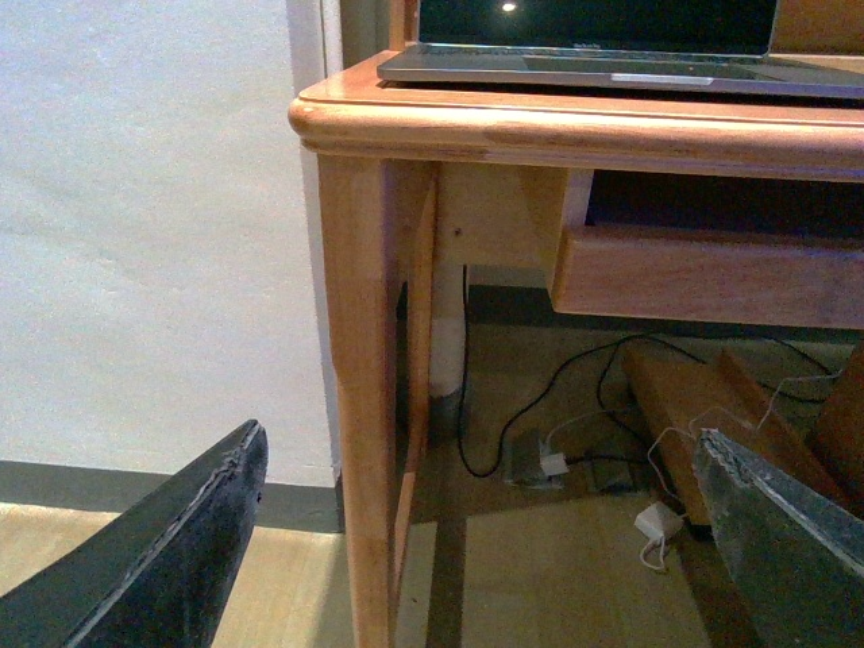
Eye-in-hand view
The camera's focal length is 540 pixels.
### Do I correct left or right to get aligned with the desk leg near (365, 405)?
Left.

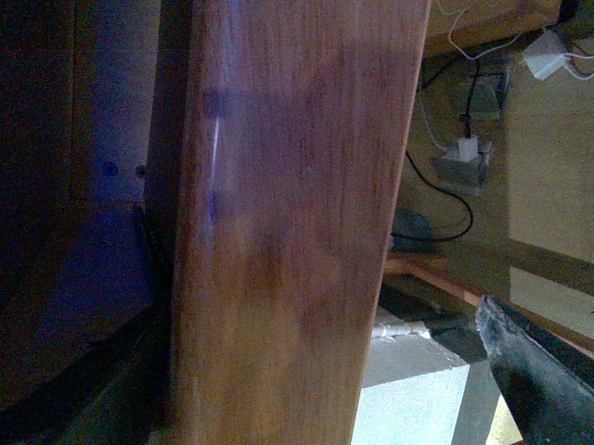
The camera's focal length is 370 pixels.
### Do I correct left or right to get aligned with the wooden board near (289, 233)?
Left.

